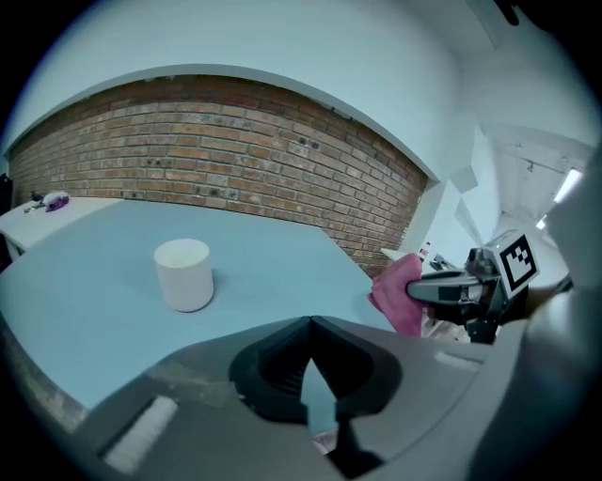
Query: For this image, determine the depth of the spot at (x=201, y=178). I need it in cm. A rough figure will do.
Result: 57
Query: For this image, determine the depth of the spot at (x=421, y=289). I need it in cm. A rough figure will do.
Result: 16
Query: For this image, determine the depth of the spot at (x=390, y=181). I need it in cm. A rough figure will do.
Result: 85
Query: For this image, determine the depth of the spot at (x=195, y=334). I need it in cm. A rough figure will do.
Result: 15
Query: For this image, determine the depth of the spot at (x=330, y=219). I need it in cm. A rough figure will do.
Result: 86
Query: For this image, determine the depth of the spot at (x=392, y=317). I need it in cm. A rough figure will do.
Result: 19
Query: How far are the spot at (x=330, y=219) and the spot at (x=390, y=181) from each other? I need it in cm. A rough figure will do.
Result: 52
